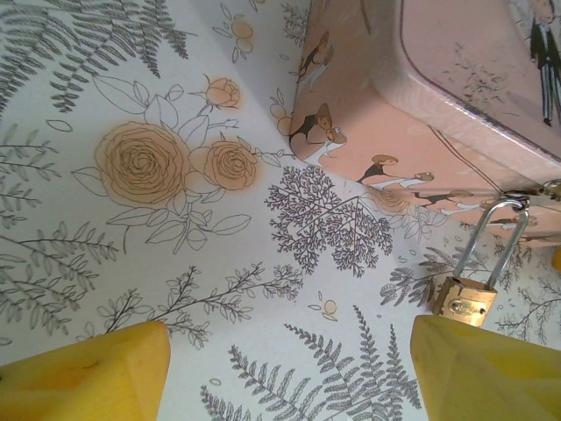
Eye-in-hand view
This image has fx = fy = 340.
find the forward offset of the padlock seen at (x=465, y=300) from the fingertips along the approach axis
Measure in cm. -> about 8.8 cm
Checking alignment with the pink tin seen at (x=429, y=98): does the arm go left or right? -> right
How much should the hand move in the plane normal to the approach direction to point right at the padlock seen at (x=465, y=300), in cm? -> 10.5 cm to the right / 6.3 cm down
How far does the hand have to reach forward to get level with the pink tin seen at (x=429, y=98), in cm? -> about 6.1 cm
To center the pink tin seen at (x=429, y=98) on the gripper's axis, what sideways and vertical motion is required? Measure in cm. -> 5.2 cm to the right / 5.5 cm up
